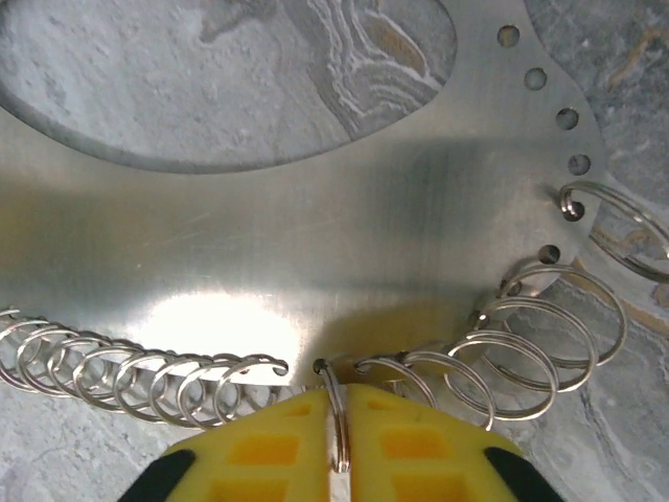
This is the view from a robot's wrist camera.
Operator: What's the length of the vector from the spot at pixel (293, 44) to the spot at pixel (399, 304)? (in mm) A rough figure will do. Spell it out.
Robot: Sixty-two millimetres
Operator: What's the length of the vector from the spot at pixel (629, 77) to the spot at pixel (643, 139)? (in mm) A rough figure will do. Spell it out.
Robot: Twelve millimetres
Operator: What's the length of the vector from the spot at pixel (604, 400) to the spot at pixel (88, 166)? (in mm) A rough figure will do. Spell it out.
Robot: One hundred thirty-four millimetres
Operator: Give me the depth of the spot at pixel (88, 166). (in mm) A rough figure will do. Spell it out.
Robot: One hundred four millimetres
Operator: How far from the camera would you say the spot at pixel (629, 77) is? (in mm) A rough figure will do. Spell it out.
Robot: Seventy-six millimetres
Operator: depth from camera for the spot at pixel (643, 139)
(in mm) A rough figure will do. Spell it out.
Robot: Seventy-seven millimetres
